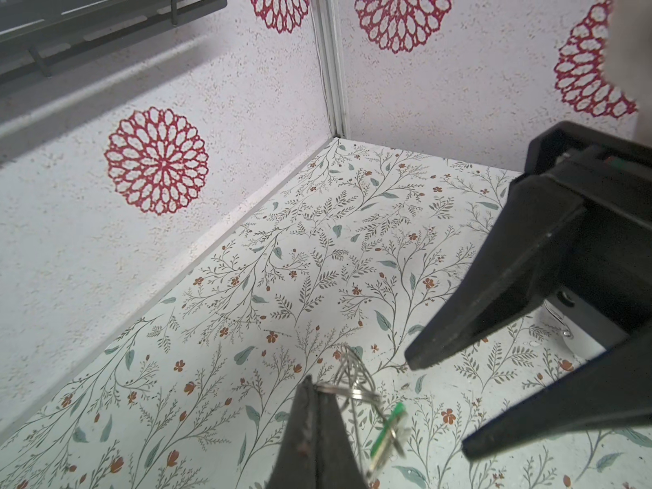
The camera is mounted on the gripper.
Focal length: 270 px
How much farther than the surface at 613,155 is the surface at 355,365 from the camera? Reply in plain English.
Relative to the camera, the surface at 355,365 is deeper than the surface at 613,155 by 0.244 meters.
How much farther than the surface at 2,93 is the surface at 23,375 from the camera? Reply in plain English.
Relative to the camera, the surface at 23,375 is deeper than the surface at 2,93 by 0.156 meters.
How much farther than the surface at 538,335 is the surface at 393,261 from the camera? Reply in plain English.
Relative to the camera, the surface at 393,261 is deeper than the surface at 538,335 by 0.108 meters.
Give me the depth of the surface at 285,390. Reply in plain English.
The photo places the surface at 285,390 at a depth of 0.349 meters.
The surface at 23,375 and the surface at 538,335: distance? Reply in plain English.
A string stretched from the surface at 23,375 to the surface at 538,335 would measure 0.727 meters.
